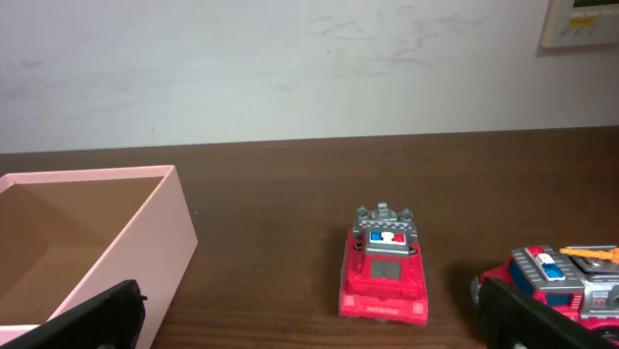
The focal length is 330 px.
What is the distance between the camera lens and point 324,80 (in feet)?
1.915

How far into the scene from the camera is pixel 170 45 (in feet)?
1.848

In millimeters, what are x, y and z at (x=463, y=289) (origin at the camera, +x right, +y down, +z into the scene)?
(140, 104, 299)

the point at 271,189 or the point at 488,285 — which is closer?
the point at 488,285

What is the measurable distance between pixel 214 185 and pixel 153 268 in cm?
22.6

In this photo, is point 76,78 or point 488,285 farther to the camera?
point 76,78

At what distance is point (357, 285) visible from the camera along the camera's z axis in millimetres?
254

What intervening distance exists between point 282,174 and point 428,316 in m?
0.298

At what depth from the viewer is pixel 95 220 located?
36.9cm

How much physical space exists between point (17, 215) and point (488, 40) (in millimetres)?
686

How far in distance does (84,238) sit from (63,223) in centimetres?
2.8

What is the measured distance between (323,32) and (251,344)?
47.2 centimetres

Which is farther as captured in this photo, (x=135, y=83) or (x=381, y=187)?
(x=135, y=83)

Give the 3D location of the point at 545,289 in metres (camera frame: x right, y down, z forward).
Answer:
(0.150, 0.073, 0.211)

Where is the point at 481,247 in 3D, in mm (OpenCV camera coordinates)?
(178, 76, 345)

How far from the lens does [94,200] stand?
0.356m

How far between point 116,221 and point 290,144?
31.9 centimetres

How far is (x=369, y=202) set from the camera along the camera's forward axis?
428mm

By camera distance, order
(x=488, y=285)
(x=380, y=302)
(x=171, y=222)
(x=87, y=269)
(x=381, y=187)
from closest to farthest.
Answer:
(x=488, y=285) → (x=380, y=302) → (x=171, y=222) → (x=87, y=269) → (x=381, y=187)

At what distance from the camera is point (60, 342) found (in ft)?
0.208

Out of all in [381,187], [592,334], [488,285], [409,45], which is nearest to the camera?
[592,334]

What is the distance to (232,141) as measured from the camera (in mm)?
644

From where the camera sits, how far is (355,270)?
0.853 ft
